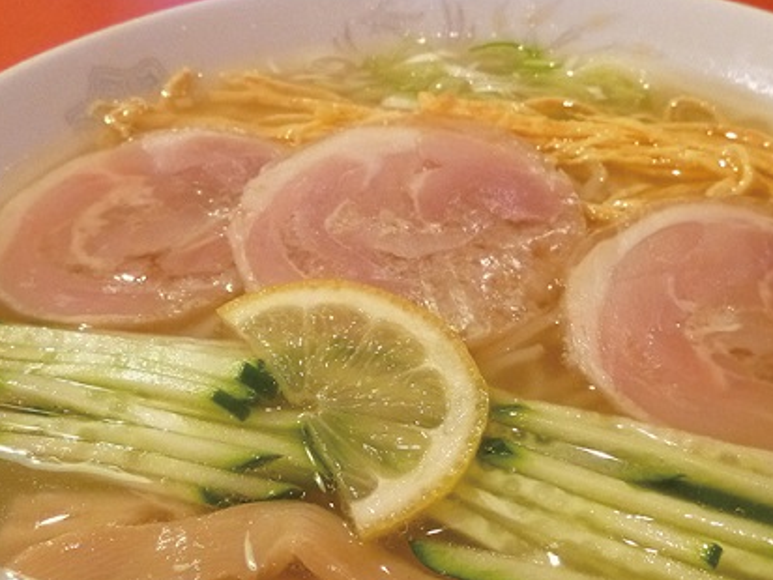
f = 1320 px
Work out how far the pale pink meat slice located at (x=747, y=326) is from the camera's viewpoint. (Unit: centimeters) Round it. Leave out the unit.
24
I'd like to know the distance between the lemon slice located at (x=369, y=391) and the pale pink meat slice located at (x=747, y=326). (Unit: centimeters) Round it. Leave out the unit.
7
